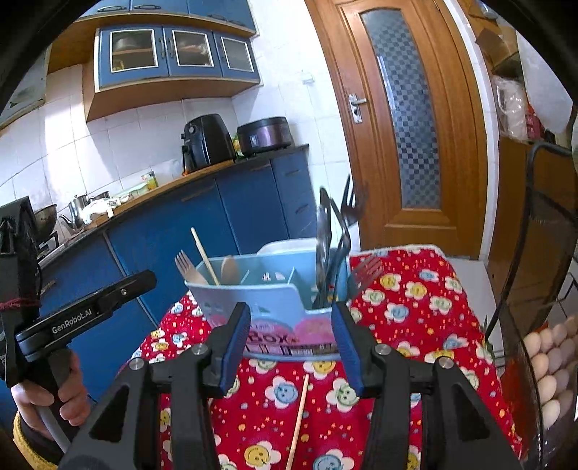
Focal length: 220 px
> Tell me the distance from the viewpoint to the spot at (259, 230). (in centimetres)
104.6
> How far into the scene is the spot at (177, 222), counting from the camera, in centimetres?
67.5
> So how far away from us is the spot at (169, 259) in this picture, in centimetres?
66.1
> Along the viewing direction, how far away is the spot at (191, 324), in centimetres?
38.1
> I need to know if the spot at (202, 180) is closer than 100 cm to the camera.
Yes
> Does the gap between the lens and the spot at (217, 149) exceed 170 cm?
No
